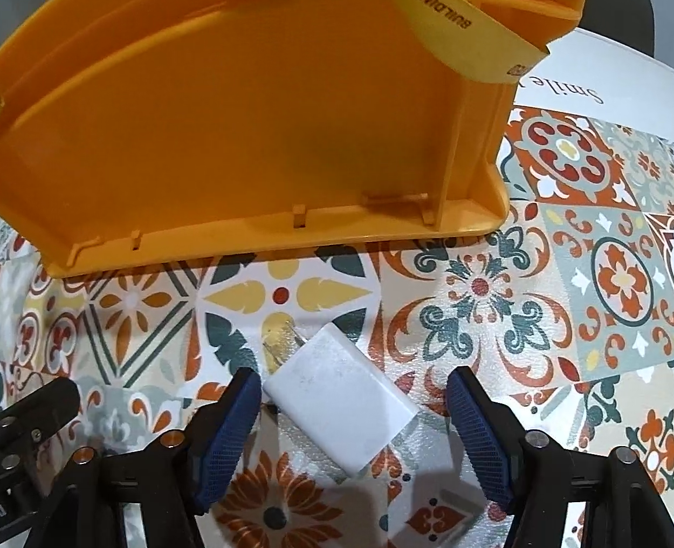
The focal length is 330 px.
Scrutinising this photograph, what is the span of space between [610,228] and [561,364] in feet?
0.32

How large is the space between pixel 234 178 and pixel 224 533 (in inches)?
6.01

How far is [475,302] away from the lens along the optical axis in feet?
0.46

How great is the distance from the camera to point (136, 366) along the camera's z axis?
14.5cm

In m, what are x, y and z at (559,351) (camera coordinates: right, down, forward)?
(0.100, 0.034, 0.123)

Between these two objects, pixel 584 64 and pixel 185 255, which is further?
pixel 584 64

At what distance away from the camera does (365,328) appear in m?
0.14

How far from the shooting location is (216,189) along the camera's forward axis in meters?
0.14

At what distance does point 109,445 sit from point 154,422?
0.121ft

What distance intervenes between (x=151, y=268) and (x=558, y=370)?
21.8 centimetres

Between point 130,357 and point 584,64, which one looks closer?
point 130,357

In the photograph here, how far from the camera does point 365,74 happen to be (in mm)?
83

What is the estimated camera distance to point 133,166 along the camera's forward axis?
113mm

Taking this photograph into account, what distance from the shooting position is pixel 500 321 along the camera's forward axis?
5.29 inches

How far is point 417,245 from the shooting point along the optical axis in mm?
157

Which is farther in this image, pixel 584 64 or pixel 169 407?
pixel 584 64

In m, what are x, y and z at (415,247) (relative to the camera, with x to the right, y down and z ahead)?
(0.038, -0.013, 0.156)
